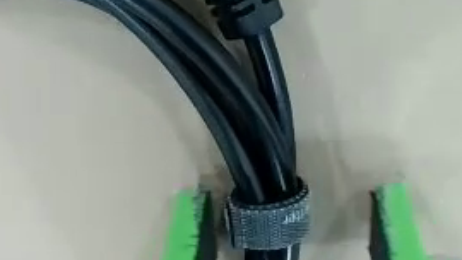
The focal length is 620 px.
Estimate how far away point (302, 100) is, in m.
0.152
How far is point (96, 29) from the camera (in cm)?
14.5
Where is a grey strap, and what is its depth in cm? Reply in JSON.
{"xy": [274, 226], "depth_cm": 13.7}
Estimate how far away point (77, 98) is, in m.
0.149
